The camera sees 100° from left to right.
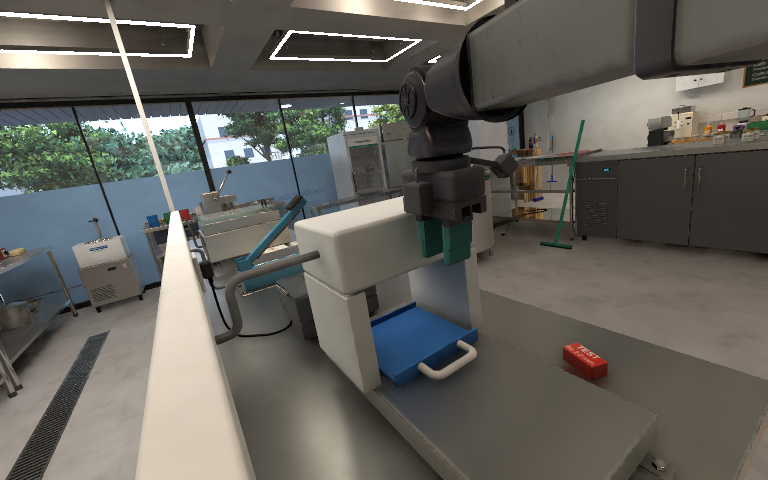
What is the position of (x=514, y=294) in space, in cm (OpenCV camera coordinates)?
(106.1, 44.3, 262.1)

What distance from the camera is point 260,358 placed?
68.7cm

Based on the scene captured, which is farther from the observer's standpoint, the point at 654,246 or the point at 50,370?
the point at 654,246

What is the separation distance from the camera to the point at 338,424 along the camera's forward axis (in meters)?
0.48

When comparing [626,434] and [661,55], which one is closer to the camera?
[661,55]

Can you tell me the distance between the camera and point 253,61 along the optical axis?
342.5 cm

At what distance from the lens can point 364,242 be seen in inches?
16.79

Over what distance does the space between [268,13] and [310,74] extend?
1793 millimetres

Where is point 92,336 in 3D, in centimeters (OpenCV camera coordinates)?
(-281.4, 93.2, 311.3)

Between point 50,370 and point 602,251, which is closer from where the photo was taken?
point 50,370

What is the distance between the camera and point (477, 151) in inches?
179.35

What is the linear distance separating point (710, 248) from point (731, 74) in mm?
4549

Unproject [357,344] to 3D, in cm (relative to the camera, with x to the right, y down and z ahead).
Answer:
(-3.6, 14.3, 44.0)

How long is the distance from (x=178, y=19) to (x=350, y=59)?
2.13 metres

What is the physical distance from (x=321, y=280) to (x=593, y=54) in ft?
1.36

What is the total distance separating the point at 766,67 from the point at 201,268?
26.287 feet

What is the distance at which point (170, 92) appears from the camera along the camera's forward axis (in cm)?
403.4

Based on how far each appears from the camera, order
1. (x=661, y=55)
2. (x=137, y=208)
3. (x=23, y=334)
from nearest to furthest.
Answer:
(x=661, y=55), (x=23, y=334), (x=137, y=208)

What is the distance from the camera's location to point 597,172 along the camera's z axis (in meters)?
3.26

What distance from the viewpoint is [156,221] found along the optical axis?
153.70 inches

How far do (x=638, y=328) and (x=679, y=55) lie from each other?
7.814ft

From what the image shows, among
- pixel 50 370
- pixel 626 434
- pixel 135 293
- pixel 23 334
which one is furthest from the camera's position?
pixel 135 293

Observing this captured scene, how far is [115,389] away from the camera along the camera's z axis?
7.148 feet
